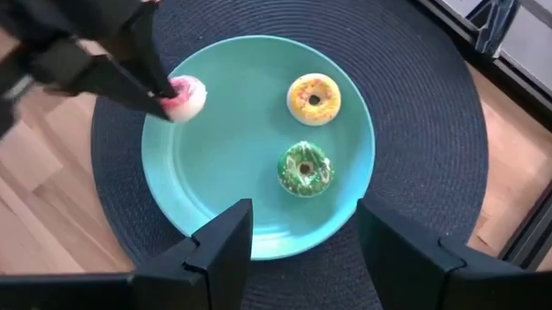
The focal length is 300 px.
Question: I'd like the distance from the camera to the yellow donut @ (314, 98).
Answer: Estimated at 28.3 centimeters.

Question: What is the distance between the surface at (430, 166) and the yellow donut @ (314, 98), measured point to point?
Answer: Close to 13.1 centimeters.

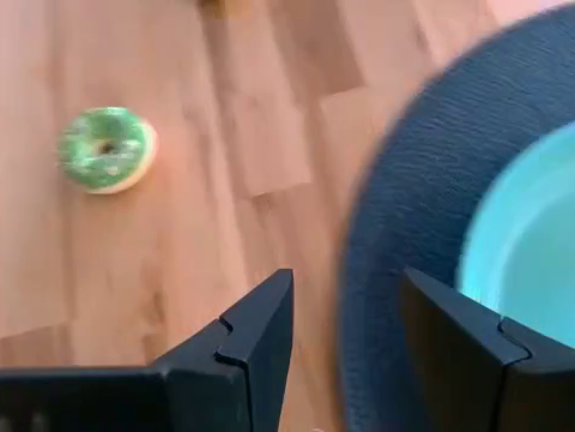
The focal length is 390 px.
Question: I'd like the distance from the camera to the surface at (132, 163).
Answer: Estimated at 21.2 centimeters.

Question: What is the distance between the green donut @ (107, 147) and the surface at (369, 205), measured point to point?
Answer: Close to 14.5 centimeters.

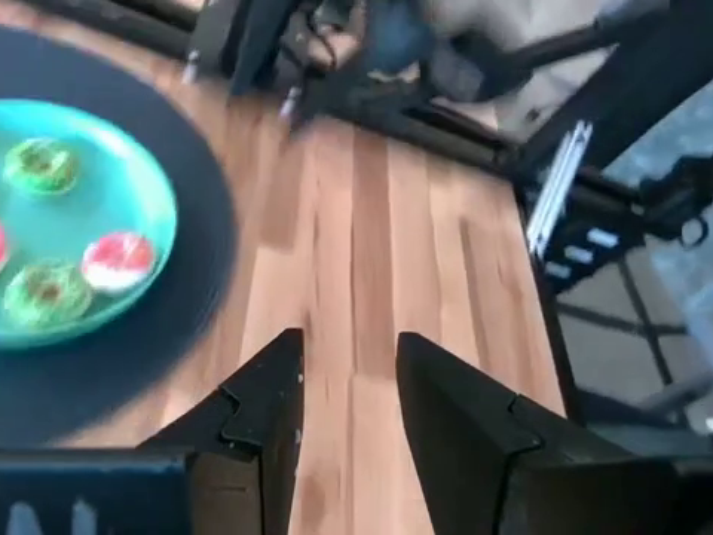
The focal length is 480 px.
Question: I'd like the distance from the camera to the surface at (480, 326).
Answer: Estimated at 48.6 centimeters.

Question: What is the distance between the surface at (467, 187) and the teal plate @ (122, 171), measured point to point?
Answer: Close to 39.8 centimeters.

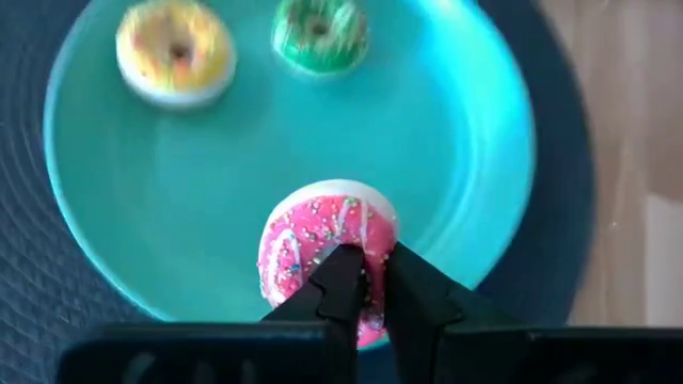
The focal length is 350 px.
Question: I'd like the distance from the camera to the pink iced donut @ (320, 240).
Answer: Estimated at 9.4 centimeters.

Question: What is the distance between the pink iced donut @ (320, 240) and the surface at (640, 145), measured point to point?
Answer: Close to 21.3 centimeters.

